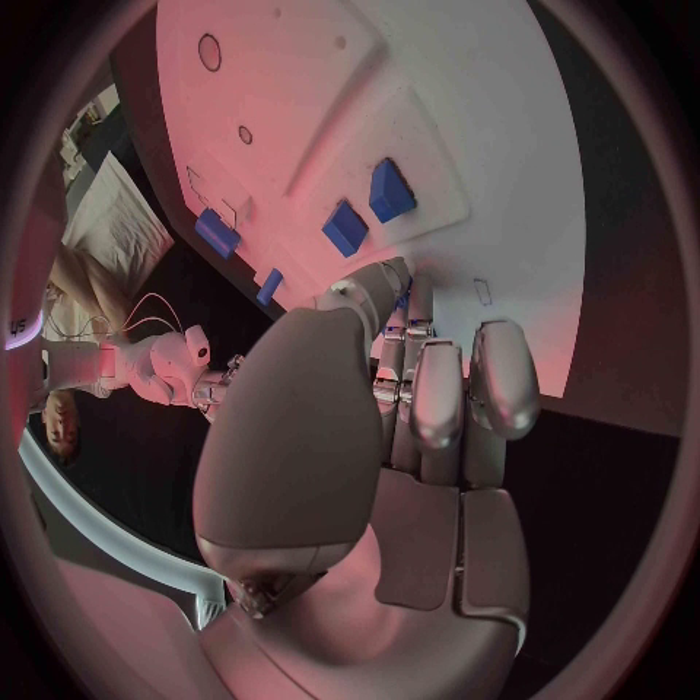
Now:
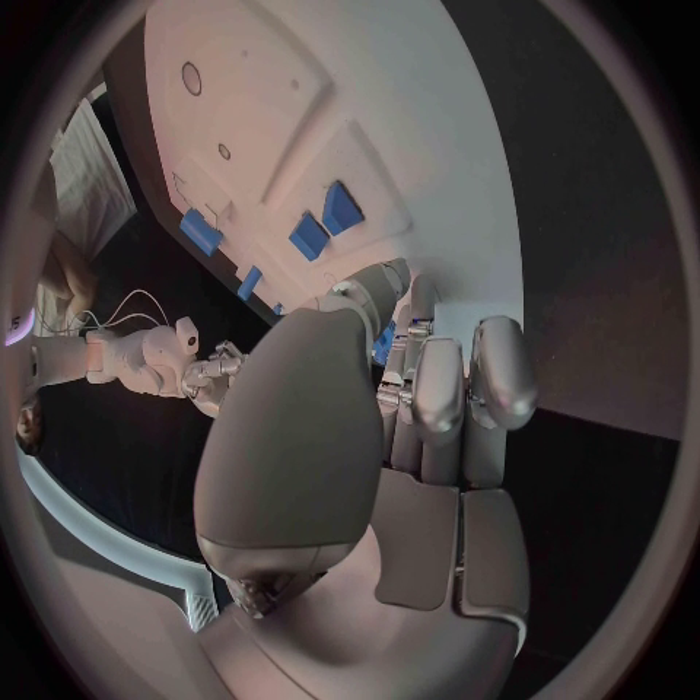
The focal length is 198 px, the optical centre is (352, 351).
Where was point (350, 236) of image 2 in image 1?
[396, 227]
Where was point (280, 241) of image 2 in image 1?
[306, 238]
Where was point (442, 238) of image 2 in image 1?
[503, 230]
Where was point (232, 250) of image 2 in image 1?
[250, 252]
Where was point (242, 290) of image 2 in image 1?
[261, 297]
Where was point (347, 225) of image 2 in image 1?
[397, 212]
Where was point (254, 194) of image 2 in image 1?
[278, 183]
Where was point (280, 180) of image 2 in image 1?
[310, 164]
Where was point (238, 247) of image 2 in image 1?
[257, 248]
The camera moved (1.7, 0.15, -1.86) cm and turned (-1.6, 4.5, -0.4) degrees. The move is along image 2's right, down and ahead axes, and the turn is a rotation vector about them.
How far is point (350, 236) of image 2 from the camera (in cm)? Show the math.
In image 1: (396, 227)
Lens distortion: too large to triangulate
Depth by eye ~ 11.5 cm
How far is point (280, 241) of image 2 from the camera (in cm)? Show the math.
In image 1: (306, 238)
Lens distortion: too large to triangulate
Depth by eye ~ 17.0 cm
